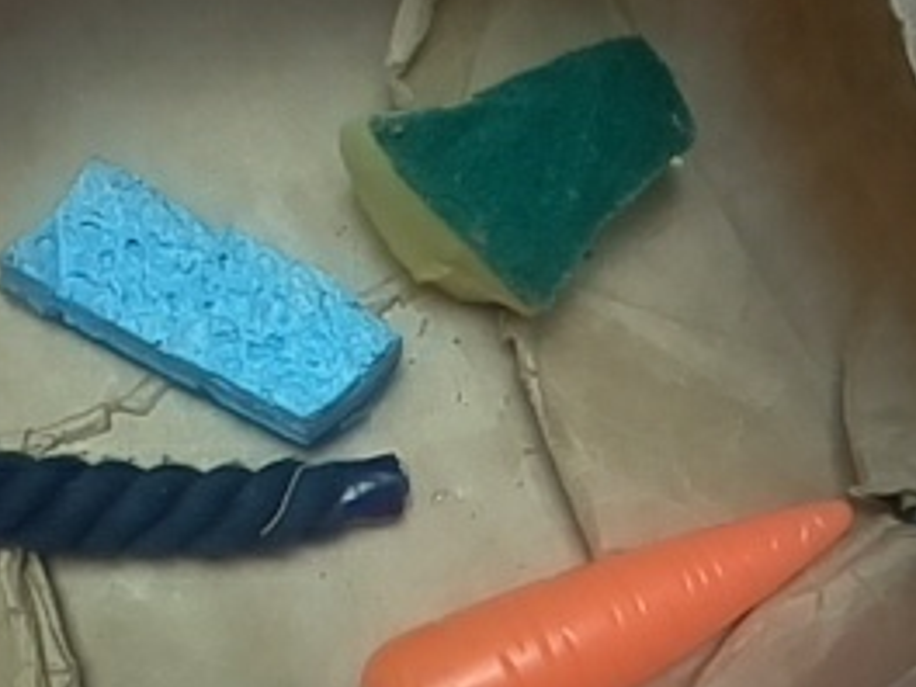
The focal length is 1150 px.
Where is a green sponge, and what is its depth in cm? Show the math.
Position in the image: (536, 161)
Edges: (384, 240), (692, 135)
Apparent size = √((692 - 384)² + (240 - 135)²) = 325 px
Actual size ≈ 5.8 cm
Distance from the camera = focal length × actual size / apparent size = 1150 × 5.8 / 325 = 20.5 cm
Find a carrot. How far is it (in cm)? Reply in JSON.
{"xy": [577, 650], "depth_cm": 20.4}
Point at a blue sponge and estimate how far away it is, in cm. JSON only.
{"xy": [202, 293], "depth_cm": 20.6}
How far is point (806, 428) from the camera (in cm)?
22.6
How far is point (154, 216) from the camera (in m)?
0.208
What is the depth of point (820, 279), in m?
0.224
